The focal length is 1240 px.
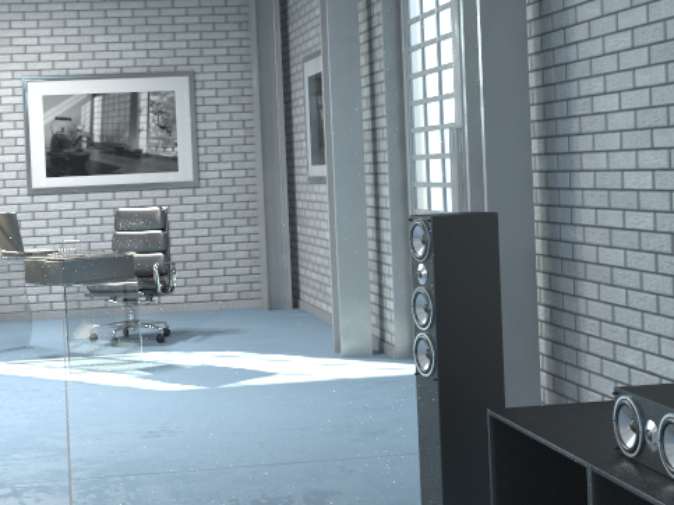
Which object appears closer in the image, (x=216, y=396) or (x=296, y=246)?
(x=216, y=396)

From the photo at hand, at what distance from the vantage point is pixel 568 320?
519 cm

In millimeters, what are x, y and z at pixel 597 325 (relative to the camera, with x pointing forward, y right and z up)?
(4919, 1000, -279)

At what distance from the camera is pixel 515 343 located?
5221 millimetres

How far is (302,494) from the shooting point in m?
4.67

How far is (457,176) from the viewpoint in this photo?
6.66m

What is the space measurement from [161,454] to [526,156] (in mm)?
2010

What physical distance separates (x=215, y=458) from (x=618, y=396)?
257cm

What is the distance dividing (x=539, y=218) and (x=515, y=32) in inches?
32.1

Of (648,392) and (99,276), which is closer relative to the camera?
(648,392)

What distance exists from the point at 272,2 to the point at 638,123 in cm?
658

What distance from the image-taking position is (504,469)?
145 inches

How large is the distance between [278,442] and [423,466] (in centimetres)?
147

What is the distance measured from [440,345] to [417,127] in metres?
3.60

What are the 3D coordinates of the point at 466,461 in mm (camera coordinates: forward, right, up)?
(4104, 415, -674)

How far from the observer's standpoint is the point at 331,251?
8117mm

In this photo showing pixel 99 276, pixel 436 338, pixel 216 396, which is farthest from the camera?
pixel 99 276

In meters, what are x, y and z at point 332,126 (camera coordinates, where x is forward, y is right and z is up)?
(7.85, -0.03, 0.80)

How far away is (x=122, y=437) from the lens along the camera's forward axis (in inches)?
226

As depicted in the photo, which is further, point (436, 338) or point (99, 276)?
point (99, 276)

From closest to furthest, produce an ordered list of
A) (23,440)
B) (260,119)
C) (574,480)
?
(574,480) < (23,440) < (260,119)

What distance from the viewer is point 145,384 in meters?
7.17

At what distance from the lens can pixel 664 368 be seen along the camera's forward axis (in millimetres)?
4417
